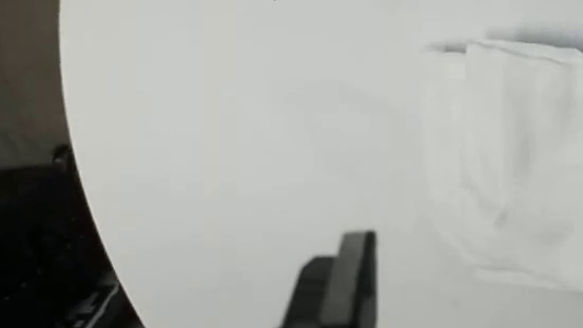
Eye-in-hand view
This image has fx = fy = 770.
Tell me if the point at (454,184) is farther away than the point at (332,225). Return a boolean. false
depth of the point at (258,88)
Measure in inches. A rough figure will do. about 22 in
The point at (80,237) or the point at (364,195): which one is farther away from the camera? the point at (80,237)
depth from camera for the point at (70,50)
Measure in inches. A rough figure will do. about 25 in
distance camera the point at (248,65)
Measure in inches. A rough figure will do. about 22 in
What is the direct line distance between the point at (364,195) and the point at (248,65), in inches? A rough figure will do. about 5 in
